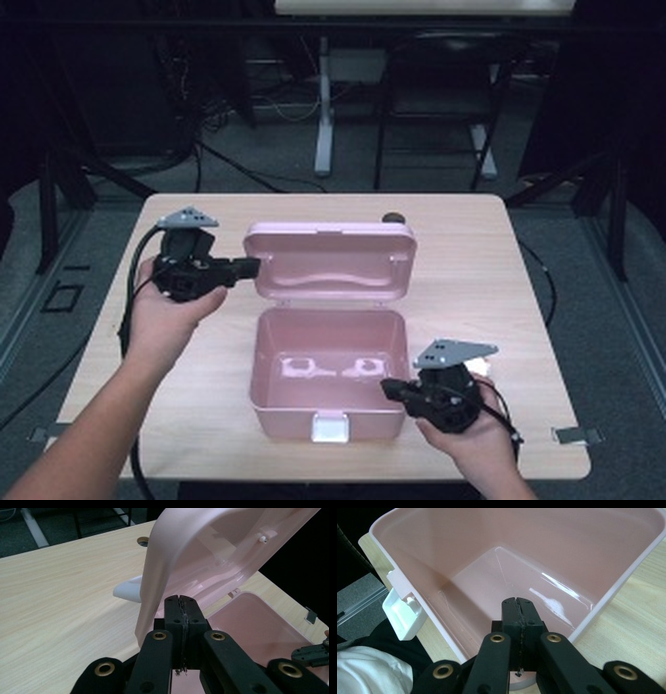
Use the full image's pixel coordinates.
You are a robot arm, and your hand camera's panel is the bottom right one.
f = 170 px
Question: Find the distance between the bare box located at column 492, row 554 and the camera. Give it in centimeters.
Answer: 29.8

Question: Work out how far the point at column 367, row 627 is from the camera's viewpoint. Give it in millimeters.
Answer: 1005

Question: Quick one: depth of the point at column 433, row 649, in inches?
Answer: 8.9

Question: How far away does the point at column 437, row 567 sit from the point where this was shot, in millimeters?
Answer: 256

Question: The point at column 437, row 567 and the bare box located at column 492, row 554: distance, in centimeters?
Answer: 9.7

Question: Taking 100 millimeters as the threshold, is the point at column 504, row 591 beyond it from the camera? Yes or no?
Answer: yes

